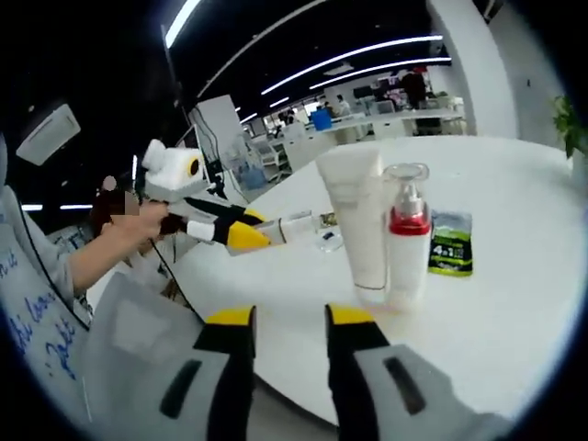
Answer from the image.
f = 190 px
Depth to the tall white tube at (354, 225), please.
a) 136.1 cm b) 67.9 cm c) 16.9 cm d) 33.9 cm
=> c
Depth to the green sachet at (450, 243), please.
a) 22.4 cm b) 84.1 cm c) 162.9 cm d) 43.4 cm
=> a
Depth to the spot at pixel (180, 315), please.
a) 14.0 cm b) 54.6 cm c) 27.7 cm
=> c
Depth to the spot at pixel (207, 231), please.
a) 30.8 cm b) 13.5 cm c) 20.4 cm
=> c
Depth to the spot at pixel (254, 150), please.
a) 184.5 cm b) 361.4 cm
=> b
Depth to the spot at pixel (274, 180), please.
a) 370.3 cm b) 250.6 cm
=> a
